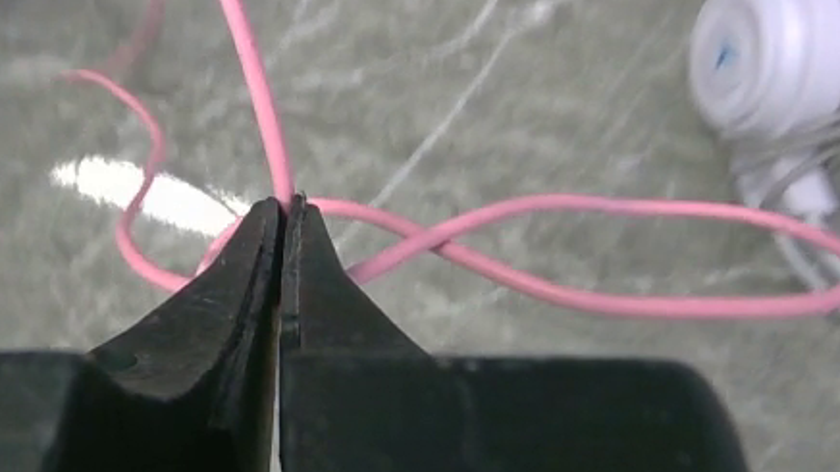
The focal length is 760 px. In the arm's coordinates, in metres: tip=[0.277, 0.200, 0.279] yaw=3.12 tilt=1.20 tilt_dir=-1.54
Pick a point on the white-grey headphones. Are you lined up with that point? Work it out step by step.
White-grey headphones: pixel (783, 29)
Spot straight below the gripper: (367, 324)
Offset right in the picture ≈ 0.196 m
Offset up in the picture ≈ 0.122 m
Picture right, in the arm's axes = (cos(yaw), sin(yaw)) = (cos(3.12), sin(3.12)) = (-1.000, 0.022)
Picture up, in the arm's axes = (-sin(yaw), cos(yaw)) = (-0.022, -1.000)
Move = offset right · picture right + offset up · picture up = 0.196 · (-1.000, 0.022) + 0.122 · (-0.022, -1.000) = (-0.199, -0.118) m
New position = tip + move = (0.277, 0.200) + (-0.199, -0.118) = (0.078, 0.082) m
Length of the move = √((-0.199)² + (-0.118)²) = 0.231 m
Lined up (within 0.02 m)? 0.231 ≥ 0.02, so no
